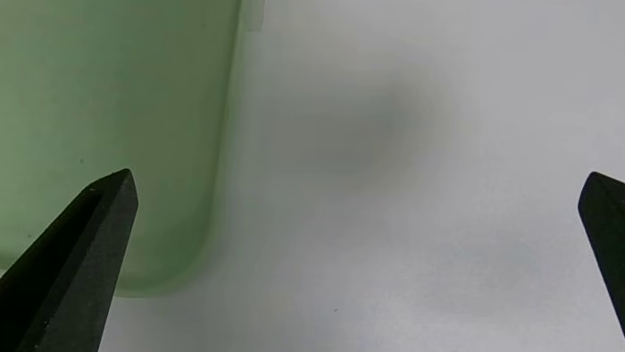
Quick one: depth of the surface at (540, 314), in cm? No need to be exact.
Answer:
About 23 cm
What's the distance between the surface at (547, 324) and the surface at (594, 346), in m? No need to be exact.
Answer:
About 0.02 m
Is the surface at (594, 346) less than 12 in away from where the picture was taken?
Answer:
Yes
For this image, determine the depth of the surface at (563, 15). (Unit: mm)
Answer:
About 242 mm
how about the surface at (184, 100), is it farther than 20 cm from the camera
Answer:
Yes
